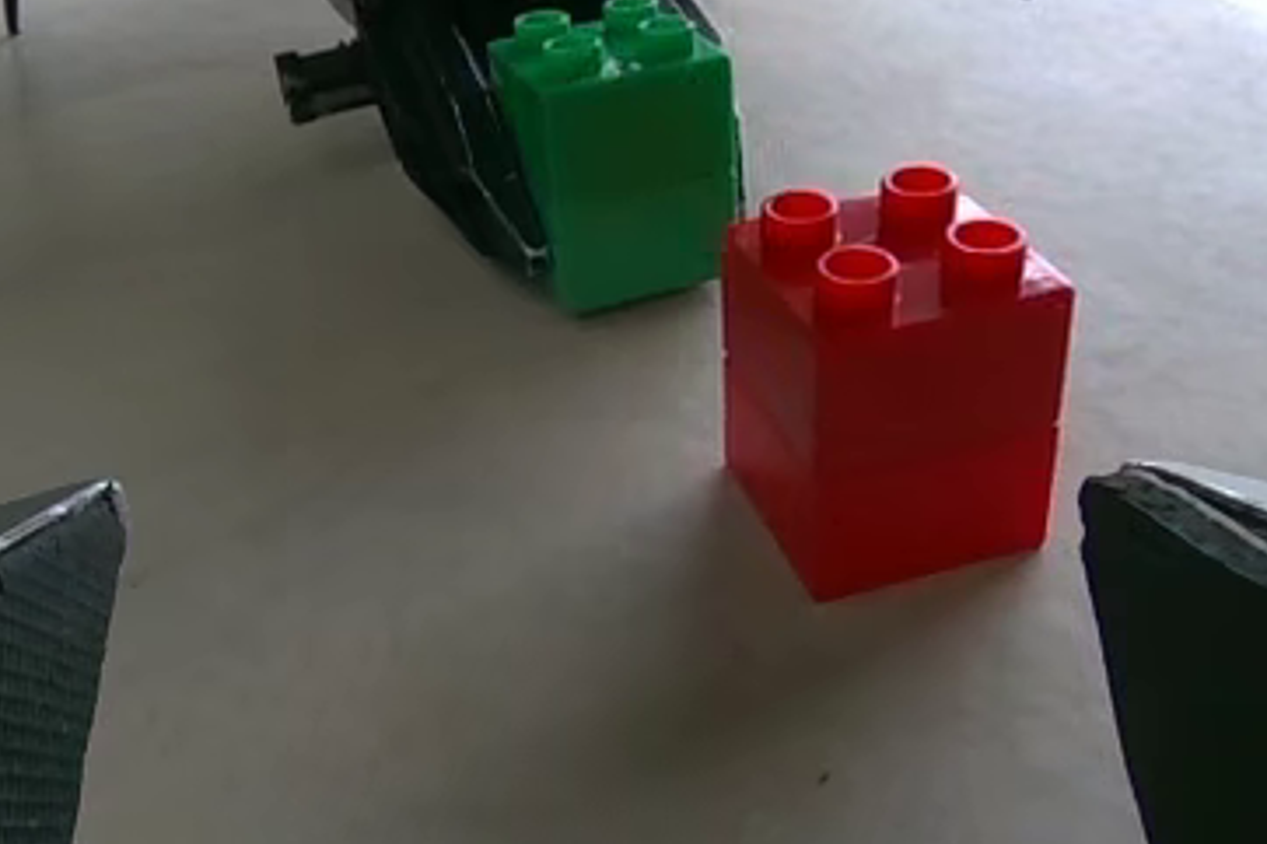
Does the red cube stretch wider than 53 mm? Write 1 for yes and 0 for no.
0
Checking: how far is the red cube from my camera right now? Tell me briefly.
Looks like 157 mm.
